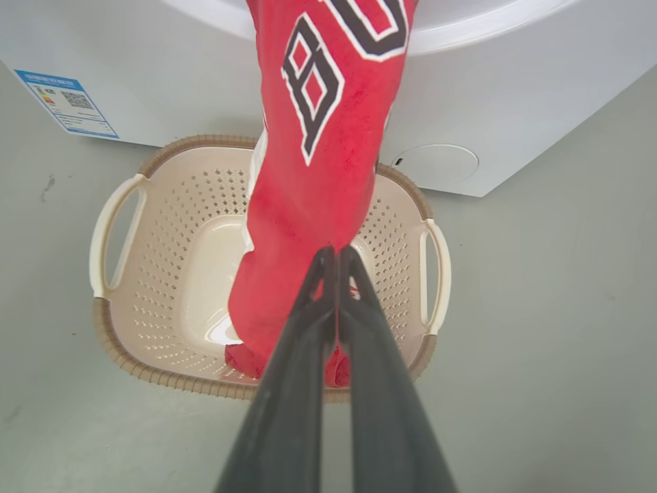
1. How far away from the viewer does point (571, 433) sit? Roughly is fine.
44cm
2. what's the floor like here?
It's a plain, smooth grey-green floor with a few marks.
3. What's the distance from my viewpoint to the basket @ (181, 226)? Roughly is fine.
42cm
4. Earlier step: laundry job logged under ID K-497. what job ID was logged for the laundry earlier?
K-497
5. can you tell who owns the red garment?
No, the photo doesn't show who owns it.
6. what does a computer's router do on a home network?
It passes data between the devices on the home network and the internet.
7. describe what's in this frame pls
A dark gripper is holding a red garment with black and white lettering over a beige perforated basket, in front of a white appliance.
